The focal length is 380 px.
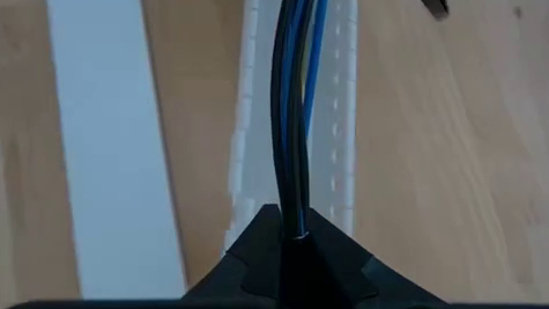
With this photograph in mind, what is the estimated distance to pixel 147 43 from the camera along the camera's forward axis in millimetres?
200

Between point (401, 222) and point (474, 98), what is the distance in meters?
0.082

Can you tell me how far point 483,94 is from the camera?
0.216 m

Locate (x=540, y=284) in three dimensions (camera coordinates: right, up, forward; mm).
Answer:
(140, -69, 203)

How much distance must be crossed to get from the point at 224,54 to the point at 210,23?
20 mm

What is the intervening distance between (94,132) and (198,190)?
2.46 inches

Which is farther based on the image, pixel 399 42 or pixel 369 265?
pixel 399 42

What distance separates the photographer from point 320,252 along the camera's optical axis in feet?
0.253

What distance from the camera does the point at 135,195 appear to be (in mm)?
188

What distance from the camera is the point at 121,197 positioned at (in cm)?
18.8

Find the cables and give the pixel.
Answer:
[292, 88]

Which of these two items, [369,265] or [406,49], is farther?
[406,49]

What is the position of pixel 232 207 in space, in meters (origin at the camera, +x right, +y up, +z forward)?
(-0.022, -0.028, 0.193)

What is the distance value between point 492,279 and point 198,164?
166mm

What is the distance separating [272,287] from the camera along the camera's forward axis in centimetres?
6.3

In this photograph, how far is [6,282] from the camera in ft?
0.583

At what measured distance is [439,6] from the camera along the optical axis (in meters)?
0.222
